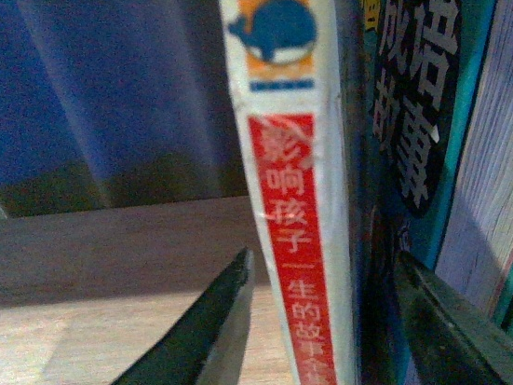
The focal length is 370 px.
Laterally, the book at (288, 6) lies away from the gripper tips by 0.9 cm to the left.
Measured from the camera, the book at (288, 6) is 5.2 cm away.
